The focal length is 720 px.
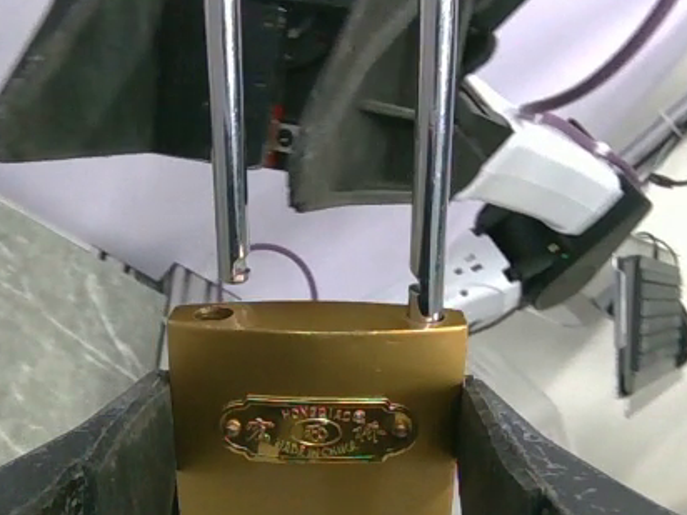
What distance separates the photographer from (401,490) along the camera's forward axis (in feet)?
0.458

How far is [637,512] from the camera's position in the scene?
0.254ft

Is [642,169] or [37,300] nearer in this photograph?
[37,300]

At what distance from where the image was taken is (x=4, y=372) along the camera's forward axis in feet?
1.874

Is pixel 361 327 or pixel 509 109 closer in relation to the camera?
pixel 361 327

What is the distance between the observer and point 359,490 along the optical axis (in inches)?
5.48

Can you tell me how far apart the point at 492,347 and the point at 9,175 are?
735 millimetres

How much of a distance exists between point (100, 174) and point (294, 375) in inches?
27.36

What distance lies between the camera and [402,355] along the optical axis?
0.133m

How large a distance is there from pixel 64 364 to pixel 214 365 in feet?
1.764

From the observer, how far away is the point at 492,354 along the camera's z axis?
1126 millimetres

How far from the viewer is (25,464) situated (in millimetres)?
93

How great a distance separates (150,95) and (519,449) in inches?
6.56

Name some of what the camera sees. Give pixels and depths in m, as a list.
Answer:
- brass padlock (319,432): 0.136 m

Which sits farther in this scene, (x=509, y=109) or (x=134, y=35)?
(x=509, y=109)

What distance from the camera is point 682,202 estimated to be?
1.067m

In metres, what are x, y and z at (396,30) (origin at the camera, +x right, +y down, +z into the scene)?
(0.013, -0.054, 0.175)

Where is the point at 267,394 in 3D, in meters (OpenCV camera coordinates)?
(-0.014, 0.026, 0.135)
